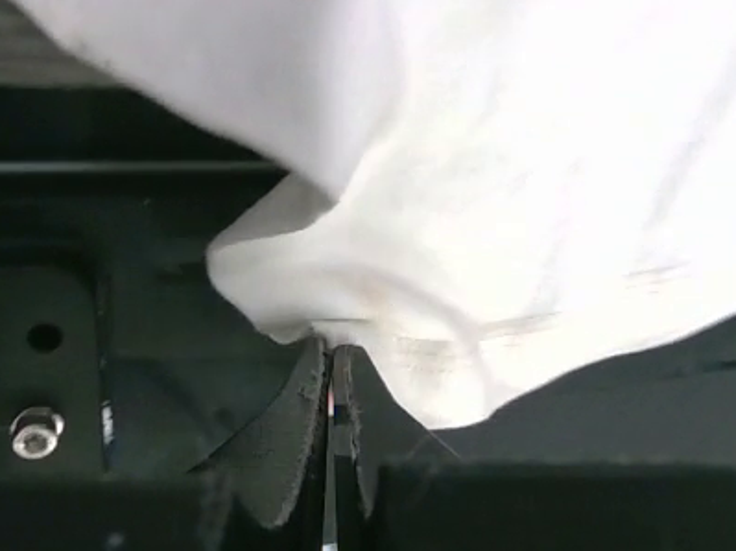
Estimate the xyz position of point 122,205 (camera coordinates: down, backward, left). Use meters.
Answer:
(-0.014, -0.143, 0.049)

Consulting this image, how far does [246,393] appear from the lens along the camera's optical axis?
17.2cm

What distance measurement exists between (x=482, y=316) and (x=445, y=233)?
2.6 centimetres

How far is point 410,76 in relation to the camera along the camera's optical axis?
15.1 centimetres

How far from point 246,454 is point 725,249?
164 mm

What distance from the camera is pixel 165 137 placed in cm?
14.1

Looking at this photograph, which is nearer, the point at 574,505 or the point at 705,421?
the point at 574,505

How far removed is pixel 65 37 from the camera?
0.125m

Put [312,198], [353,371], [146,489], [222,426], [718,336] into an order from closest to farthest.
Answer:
[146,489] → [353,371] → [312,198] → [222,426] → [718,336]

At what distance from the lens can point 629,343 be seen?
0.671ft

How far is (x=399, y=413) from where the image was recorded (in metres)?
0.107

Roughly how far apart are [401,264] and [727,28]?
0.098 meters

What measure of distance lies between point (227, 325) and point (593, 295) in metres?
0.096

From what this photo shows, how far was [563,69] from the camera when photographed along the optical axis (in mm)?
164

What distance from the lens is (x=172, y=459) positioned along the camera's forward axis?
0.172 meters

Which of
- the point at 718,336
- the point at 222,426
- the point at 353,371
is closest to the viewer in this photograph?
the point at 353,371

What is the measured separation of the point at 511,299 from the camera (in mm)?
183

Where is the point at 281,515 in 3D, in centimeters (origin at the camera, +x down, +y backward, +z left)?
(2.3, -6.8, 0.8)

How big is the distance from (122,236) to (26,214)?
18 mm

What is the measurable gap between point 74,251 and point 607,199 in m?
0.126

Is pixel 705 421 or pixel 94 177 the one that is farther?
pixel 705 421

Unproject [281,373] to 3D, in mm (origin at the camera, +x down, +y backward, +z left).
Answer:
(23, -173, 21)

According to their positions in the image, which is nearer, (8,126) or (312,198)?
(8,126)
